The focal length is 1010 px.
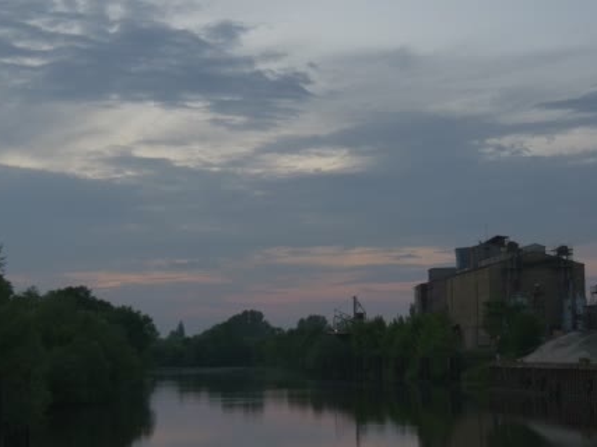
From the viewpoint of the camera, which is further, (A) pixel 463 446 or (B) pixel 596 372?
(B) pixel 596 372

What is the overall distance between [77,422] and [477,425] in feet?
85.2

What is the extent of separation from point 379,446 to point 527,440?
8023 mm

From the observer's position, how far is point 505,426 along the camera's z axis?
207ft

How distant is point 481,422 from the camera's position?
6633 centimetres

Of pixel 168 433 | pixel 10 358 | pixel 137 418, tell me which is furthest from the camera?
pixel 137 418

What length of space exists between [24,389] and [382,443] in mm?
19230

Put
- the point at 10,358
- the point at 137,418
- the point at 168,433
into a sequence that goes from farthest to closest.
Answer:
1. the point at 137,418
2. the point at 168,433
3. the point at 10,358

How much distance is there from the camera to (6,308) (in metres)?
47.6

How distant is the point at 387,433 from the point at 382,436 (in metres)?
1.44

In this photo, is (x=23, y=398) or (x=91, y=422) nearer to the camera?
(x=23, y=398)

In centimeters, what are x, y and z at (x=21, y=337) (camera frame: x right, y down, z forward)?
(-1321, 544, 4772)

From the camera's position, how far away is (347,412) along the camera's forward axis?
78.1 meters

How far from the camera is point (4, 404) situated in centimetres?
4747

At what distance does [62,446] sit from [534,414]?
35370mm

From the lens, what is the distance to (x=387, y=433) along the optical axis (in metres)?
59.9

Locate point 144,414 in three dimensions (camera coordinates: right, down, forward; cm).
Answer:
(-1162, 1443, 7594)

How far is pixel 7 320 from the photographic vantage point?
46.7m

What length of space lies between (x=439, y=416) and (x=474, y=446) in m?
19.4

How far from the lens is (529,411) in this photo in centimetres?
7456

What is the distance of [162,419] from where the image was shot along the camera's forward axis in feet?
233

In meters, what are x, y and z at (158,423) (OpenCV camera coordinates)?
(-9.36, 13.44, 67.34)

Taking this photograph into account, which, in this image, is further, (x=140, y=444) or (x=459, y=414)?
(x=459, y=414)
